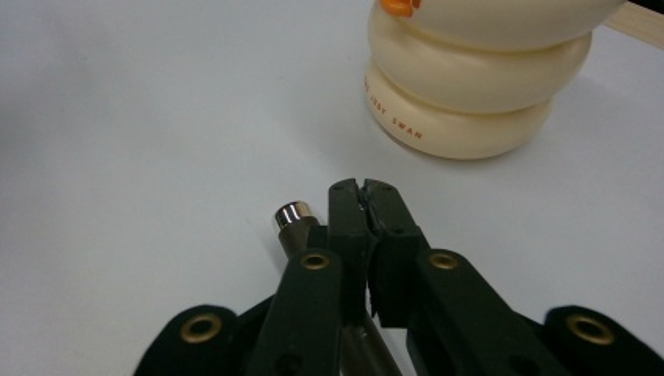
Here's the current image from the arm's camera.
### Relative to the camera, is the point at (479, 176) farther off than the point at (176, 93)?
no

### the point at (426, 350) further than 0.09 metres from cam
no

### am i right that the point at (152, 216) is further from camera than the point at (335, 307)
yes

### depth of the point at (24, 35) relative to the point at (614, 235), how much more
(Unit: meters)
approx. 0.115 metres

